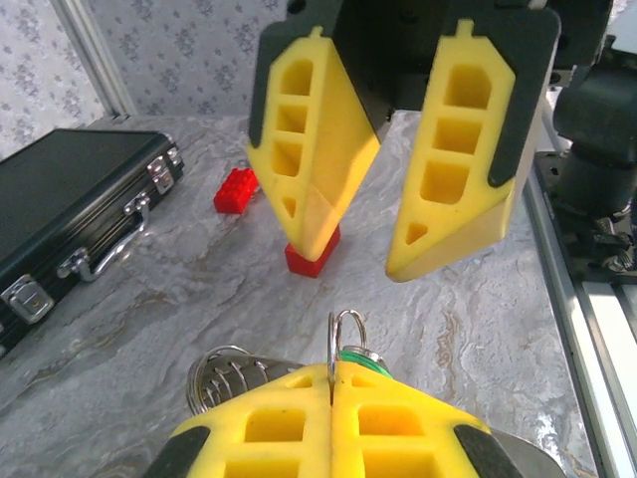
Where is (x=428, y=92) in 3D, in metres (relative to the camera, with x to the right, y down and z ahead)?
(0.026, -0.037, 0.097)

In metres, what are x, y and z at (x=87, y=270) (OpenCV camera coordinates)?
(-0.231, 0.030, 0.379)

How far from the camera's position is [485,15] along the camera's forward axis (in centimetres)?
9.1

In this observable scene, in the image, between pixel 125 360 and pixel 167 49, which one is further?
pixel 167 49

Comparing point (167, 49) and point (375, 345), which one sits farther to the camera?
point (167, 49)

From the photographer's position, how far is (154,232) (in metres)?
0.447

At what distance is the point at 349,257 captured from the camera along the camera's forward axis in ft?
1.252

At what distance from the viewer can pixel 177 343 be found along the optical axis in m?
0.330

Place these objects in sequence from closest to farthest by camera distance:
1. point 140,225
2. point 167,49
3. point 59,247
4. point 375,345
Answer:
point 375,345
point 59,247
point 140,225
point 167,49

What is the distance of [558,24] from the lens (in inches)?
3.35

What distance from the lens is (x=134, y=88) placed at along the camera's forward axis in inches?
30.49

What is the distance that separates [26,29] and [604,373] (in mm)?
873

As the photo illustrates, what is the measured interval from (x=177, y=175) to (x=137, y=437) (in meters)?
0.322

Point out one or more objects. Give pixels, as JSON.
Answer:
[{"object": "small split ring", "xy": [349, 334]}]

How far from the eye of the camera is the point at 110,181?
412 millimetres

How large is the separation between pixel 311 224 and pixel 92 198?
36.1 cm

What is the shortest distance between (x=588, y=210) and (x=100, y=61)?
824 millimetres

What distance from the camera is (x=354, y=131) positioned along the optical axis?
0.132 meters
